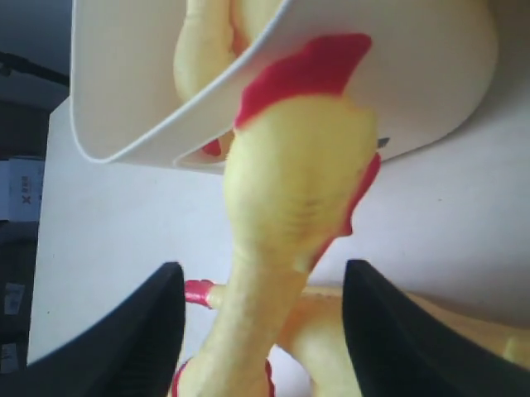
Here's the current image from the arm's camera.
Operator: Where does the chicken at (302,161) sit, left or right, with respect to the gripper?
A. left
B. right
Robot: B
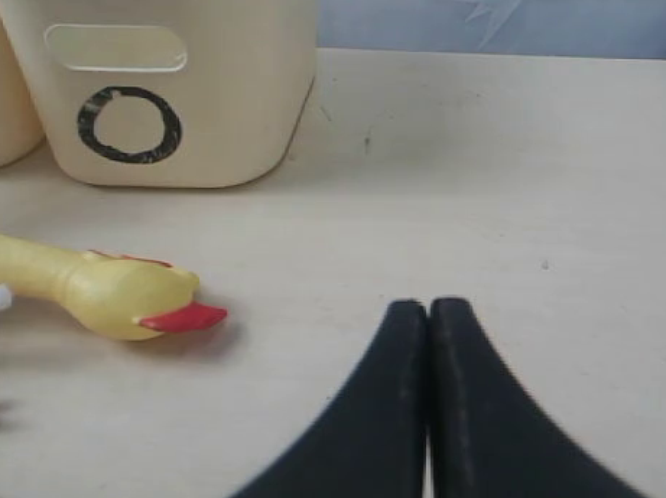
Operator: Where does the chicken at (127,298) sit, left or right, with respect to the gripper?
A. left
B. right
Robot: A
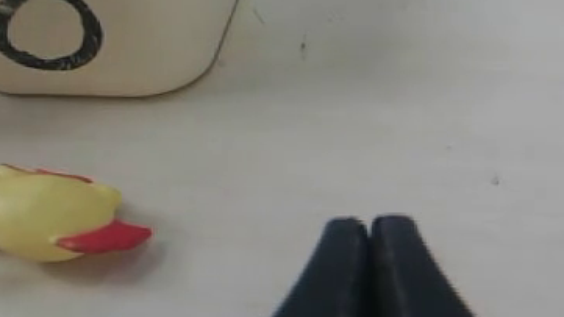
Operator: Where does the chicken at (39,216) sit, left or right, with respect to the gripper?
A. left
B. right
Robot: A
